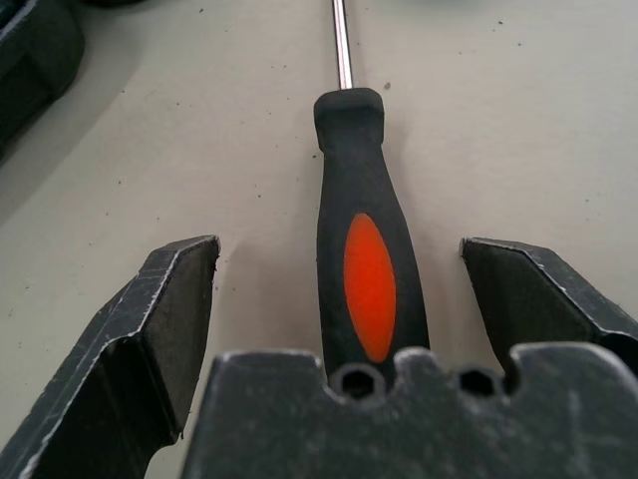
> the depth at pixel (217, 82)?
0.140 metres
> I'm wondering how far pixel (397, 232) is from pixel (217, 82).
0.089 metres
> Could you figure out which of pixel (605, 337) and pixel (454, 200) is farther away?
pixel (454, 200)
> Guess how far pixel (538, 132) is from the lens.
0.117 metres
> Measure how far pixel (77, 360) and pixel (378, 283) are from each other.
0.058 metres
